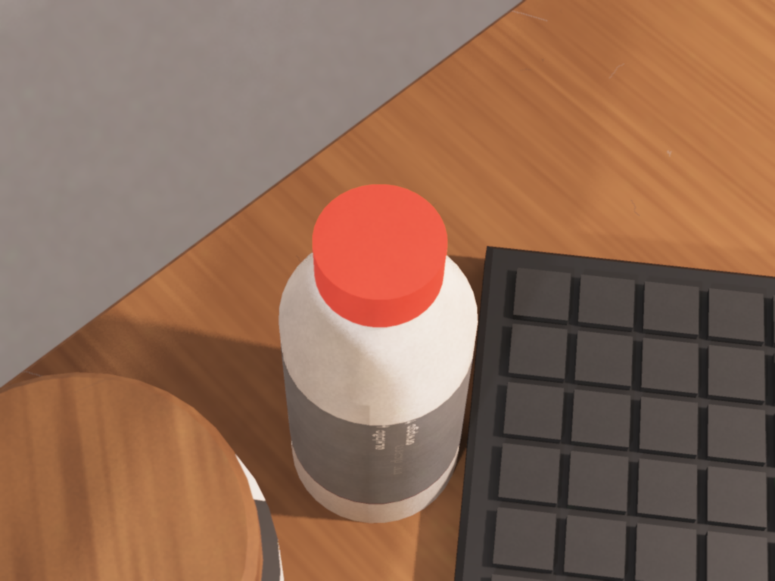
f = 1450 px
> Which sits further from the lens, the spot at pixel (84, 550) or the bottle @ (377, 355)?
The bottle @ (377, 355) is more distant.
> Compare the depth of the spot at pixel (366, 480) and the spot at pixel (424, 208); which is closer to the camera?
That would be the spot at pixel (424, 208).
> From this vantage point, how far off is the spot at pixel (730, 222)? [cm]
Maybe 46 centimetres.
